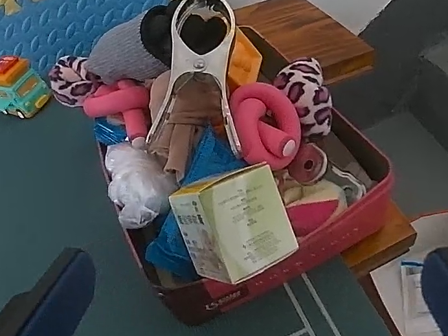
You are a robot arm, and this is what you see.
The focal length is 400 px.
> The length of the pink foam curler at (265, 116) is what in centimetres? Leave out the unit.
6.1
